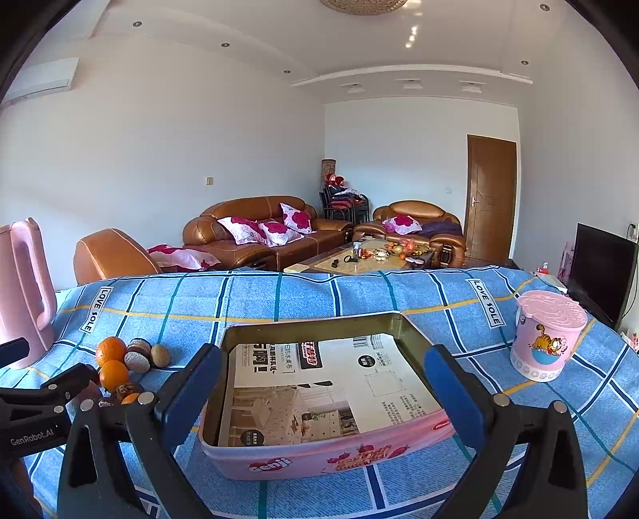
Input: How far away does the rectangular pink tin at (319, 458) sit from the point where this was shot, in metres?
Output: 0.124 m
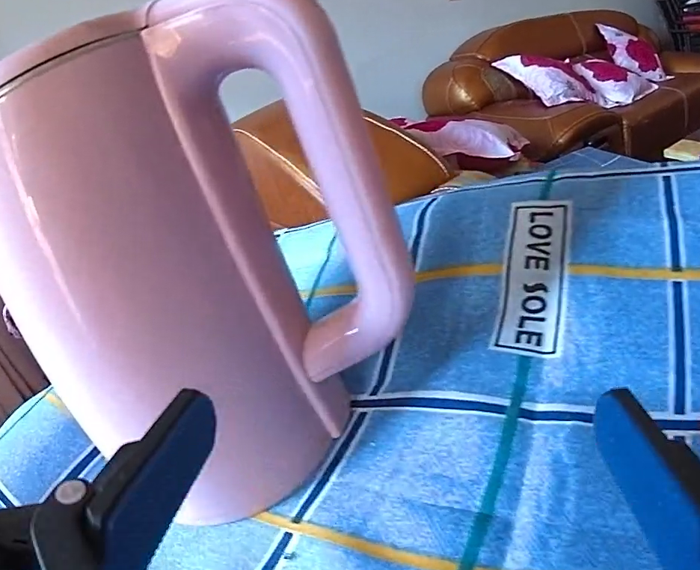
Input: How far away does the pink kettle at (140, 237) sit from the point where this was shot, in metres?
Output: 0.146 m
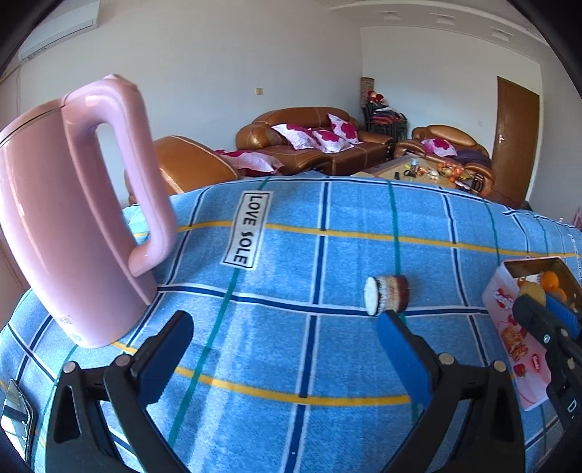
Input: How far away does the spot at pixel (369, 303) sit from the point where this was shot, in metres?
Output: 0.173 m
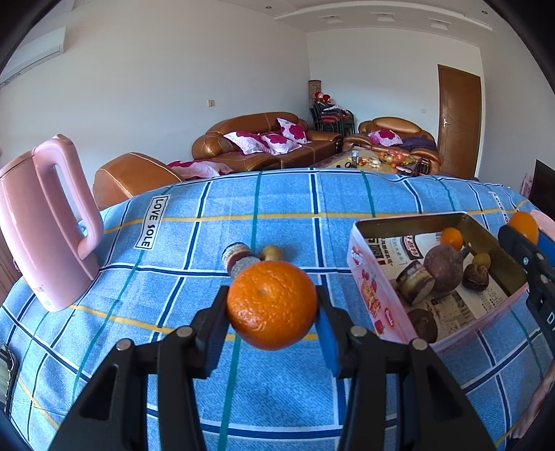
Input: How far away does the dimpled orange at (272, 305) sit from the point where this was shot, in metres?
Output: 0.089 m
